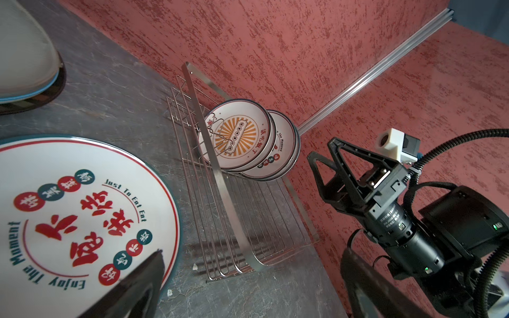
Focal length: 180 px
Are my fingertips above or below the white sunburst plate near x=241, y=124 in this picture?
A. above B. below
B.
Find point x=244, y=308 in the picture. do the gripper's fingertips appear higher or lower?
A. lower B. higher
B.
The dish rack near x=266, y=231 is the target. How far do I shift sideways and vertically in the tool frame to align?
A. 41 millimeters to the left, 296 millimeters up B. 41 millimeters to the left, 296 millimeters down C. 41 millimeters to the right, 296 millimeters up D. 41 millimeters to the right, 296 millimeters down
D.
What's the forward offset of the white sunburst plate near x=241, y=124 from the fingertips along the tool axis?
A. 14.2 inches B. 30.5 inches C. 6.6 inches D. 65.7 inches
A.
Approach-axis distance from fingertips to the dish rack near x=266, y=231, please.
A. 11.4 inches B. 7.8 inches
A.
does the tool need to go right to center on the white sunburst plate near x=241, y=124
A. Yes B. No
B.
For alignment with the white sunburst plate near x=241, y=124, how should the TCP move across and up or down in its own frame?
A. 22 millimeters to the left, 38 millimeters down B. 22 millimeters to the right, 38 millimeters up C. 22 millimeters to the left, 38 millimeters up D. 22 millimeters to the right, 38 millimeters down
A.
